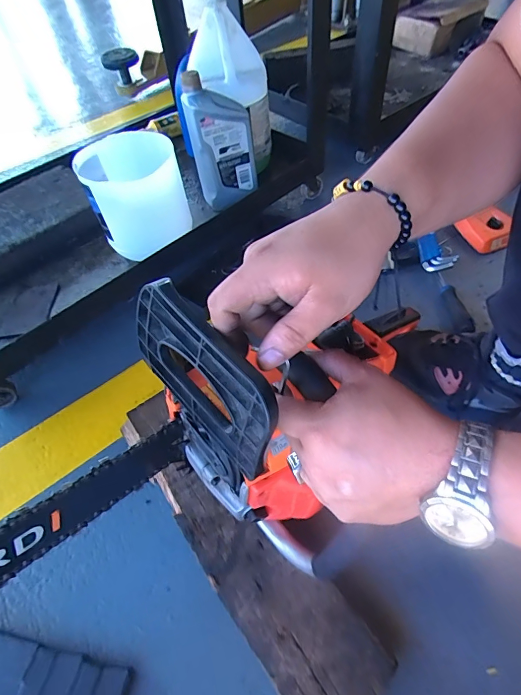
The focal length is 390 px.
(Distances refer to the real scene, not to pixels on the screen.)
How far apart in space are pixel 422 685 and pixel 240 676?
0.610 feet

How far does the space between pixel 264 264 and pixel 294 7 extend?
6.161ft

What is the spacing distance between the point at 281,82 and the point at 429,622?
115.7 cm

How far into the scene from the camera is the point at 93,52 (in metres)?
1.615

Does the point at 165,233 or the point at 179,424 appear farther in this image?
the point at 165,233

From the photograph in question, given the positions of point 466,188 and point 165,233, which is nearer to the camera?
point 466,188

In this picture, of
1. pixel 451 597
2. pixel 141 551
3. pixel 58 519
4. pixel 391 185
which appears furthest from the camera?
pixel 141 551

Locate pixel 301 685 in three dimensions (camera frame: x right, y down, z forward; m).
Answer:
(0.039, 0.319, 0.369)

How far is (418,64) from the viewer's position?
115.0 centimetres

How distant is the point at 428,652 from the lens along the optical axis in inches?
16.33

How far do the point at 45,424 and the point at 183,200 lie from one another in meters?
0.420

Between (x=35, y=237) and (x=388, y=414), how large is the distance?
72.7 centimetres

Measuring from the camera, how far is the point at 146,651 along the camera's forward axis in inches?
16.73

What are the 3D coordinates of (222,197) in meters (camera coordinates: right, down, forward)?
(-0.073, -0.290, 0.755)

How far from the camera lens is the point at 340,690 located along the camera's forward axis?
367 mm

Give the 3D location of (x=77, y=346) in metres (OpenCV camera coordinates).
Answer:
(-0.293, -0.002, 0.626)

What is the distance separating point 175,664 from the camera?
0.420 meters

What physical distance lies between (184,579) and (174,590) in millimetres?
15

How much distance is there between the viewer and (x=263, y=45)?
59.48 inches

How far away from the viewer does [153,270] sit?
65.2 cm

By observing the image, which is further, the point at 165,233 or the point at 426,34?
the point at 426,34

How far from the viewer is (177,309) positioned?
0.272 m

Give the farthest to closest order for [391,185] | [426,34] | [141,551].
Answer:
[426,34]
[141,551]
[391,185]
